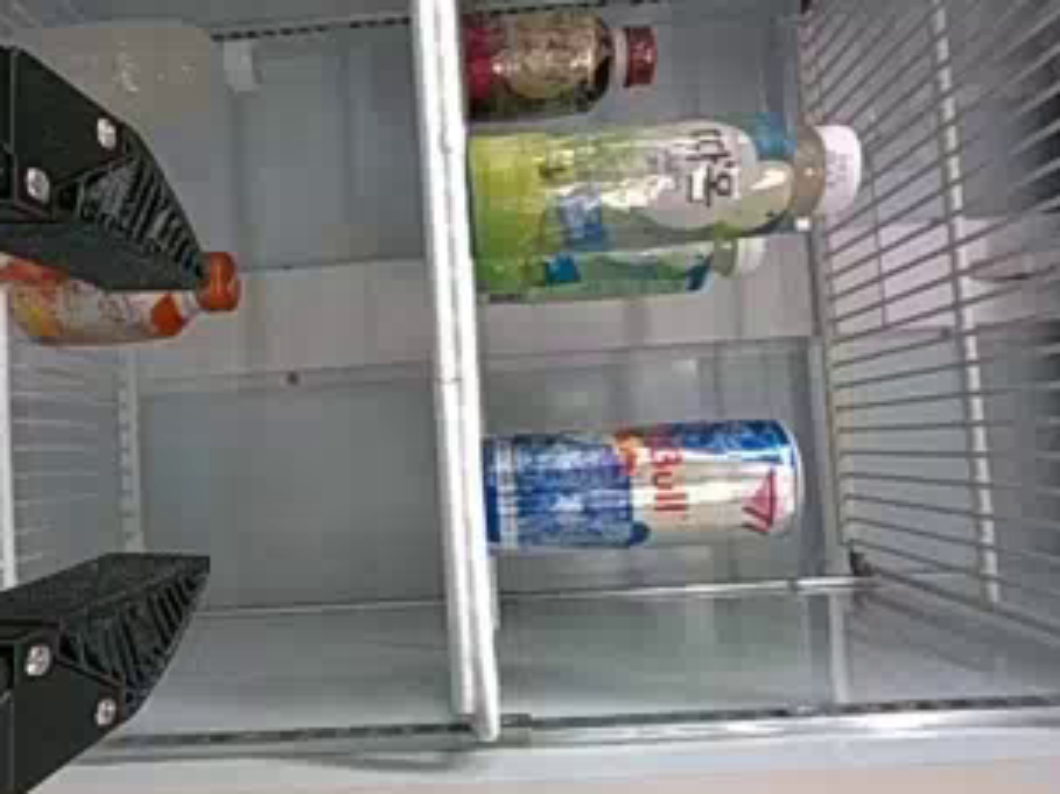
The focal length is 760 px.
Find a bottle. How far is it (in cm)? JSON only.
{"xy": [701, 180], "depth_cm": 32.7}
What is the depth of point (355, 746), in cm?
30.2
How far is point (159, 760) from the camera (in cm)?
30.4
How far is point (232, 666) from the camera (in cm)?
44.4
